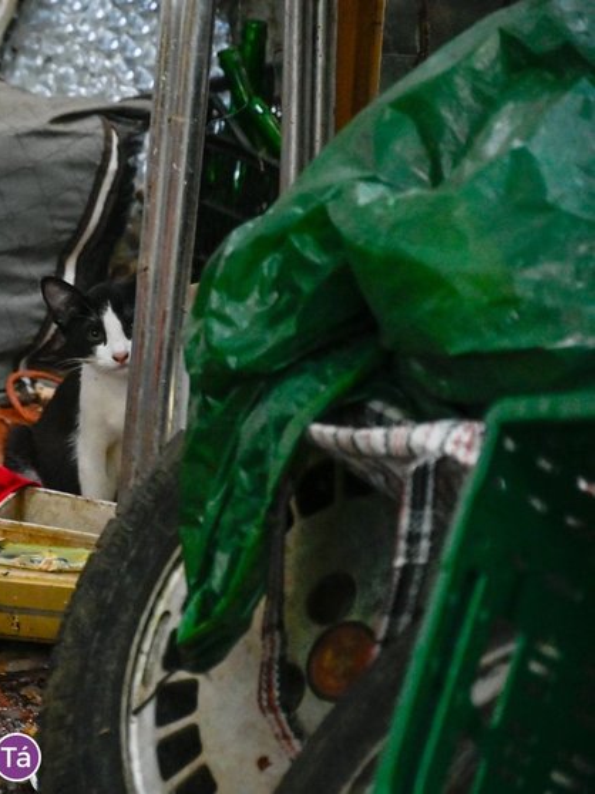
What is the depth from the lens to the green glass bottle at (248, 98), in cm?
773.4
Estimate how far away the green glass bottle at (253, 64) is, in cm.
798.8
